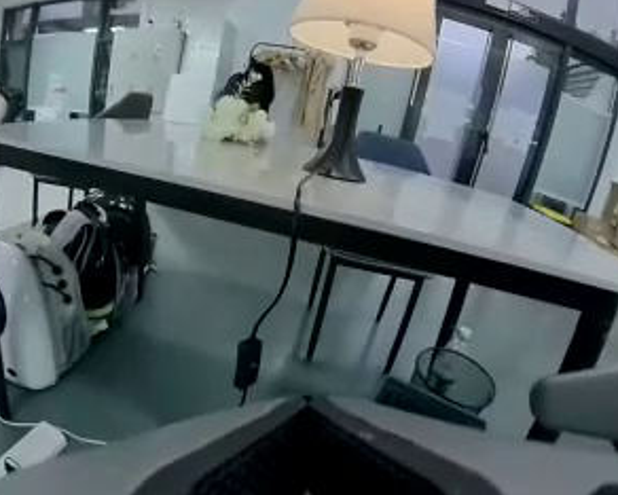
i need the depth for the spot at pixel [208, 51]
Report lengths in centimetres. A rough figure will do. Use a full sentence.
From the viewpoint of this photo, the spot at pixel [208, 51] is 282 cm away.
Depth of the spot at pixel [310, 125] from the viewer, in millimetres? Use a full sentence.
The depth of the spot at pixel [310, 125] is 2995 mm.
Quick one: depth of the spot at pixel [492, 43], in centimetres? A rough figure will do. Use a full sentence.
The spot at pixel [492, 43] appears at a camera distance of 293 cm.
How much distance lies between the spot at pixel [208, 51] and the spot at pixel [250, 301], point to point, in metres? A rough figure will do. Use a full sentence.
The distance from the spot at pixel [208, 51] to the spot at pixel [250, 301] is 2.72 m.
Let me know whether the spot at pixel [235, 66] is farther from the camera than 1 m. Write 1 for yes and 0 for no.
1
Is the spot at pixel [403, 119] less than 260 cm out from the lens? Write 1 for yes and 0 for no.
0
